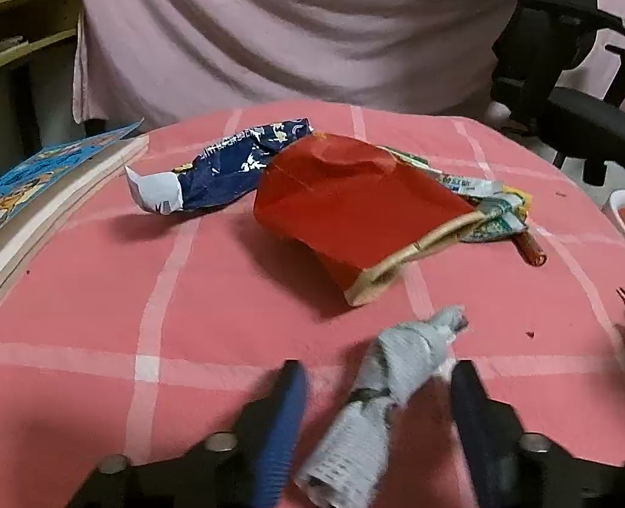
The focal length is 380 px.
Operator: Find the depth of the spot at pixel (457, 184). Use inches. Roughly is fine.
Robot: 9 inches.
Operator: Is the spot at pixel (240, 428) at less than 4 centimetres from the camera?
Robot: No.
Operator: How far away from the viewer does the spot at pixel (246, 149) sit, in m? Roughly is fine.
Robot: 0.22 metres.
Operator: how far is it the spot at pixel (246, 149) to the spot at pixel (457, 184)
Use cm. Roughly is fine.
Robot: 14 centimetres.
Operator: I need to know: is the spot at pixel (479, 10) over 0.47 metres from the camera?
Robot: Yes.
